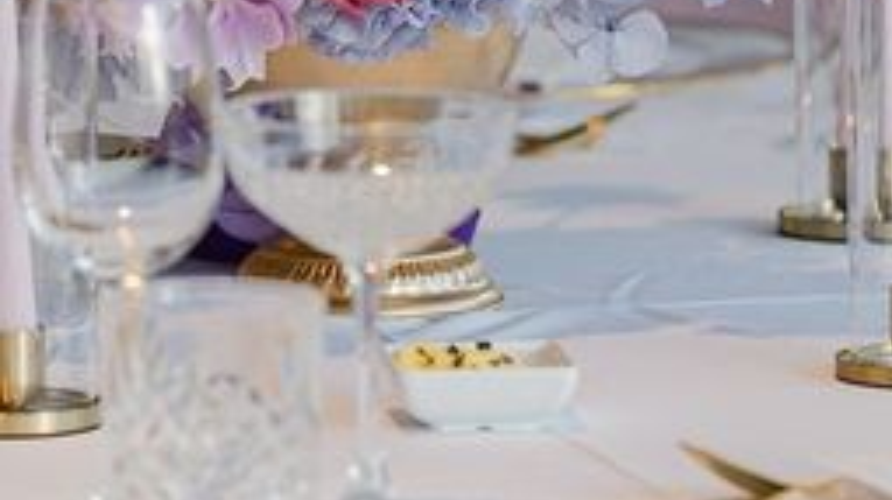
<question>What is the distance between the camera and the centerpiece vase at (442, 256) (meters)? No need to be exact.</question>
<answer>2.4</answer>
<question>Can you estimate how far pixel (739, 82) is from the centerpiece vase at (442, 256) (meters)? No need to be exact.</question>
<answer>0.6</answer>
<question>depth from camera for pixel (138, 204)
(Unit: meters) No need to be exact.</question>
<answer>2.1</answer>
<question>dist pixel (603, 236) to pixel (138, 204) (meters)? No need to be exact.</question>
<answer>0.5</answer>
<question>What's the z-distance of pixel (879, 152) from the camera (meters)? No need to be exact.</question>
<answer>2.3</answer>
